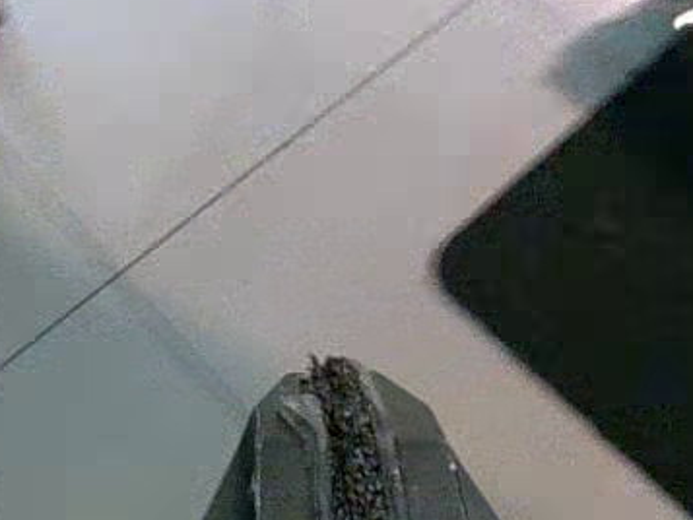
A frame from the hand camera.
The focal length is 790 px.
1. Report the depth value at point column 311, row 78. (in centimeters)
90.7 cm
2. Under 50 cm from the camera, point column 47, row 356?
no
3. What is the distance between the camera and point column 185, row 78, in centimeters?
89.4 cm
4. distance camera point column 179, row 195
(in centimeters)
83.5 cm
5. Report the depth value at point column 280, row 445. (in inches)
3.2 in
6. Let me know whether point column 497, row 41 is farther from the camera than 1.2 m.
no
